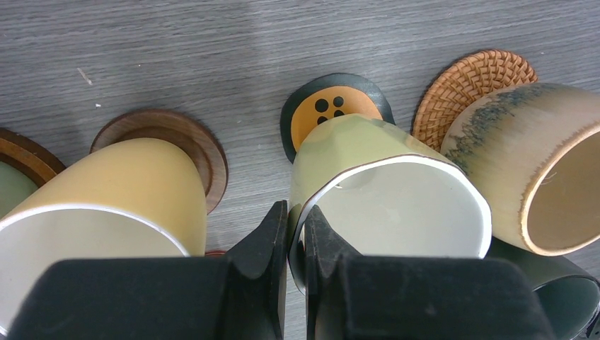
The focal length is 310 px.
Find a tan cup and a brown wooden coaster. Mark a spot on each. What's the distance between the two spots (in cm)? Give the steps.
Tan cup: at (119, 208), depth ≈ 10.5 cm
Brown wooden coaster: at (23, 154), depth ≈ 18.3 cm
Offset in the image plane ≈ 10.7 cm
Depth offset = 18.3 − 10.5 = 7.8 cm
Straight-line distance = √(offset in the image plane² + depth offset²) = √(10.7² + 7.8²) = 13.2 cm
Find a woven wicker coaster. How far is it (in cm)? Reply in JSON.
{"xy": [492, 70], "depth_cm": 22.3}
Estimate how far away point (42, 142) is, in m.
0.19
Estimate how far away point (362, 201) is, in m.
0.20
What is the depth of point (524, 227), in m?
0.17
